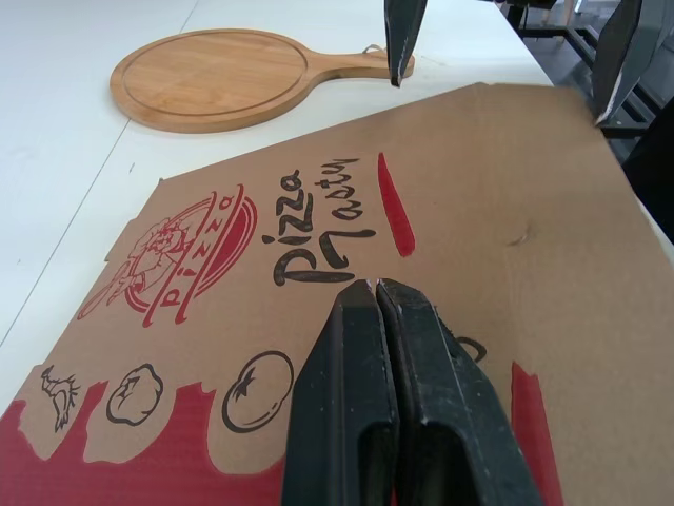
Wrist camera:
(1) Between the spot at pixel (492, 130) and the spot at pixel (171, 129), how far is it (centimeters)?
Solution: 30.7 centimeters
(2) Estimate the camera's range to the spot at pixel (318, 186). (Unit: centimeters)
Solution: 17.0 centimeters
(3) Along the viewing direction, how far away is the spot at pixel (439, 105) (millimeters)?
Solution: 174 millimeters
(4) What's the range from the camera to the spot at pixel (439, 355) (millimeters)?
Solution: 67 millimeters
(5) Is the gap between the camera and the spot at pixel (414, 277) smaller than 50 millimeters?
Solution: no
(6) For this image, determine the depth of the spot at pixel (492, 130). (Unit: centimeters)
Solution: 15.1 centimeters
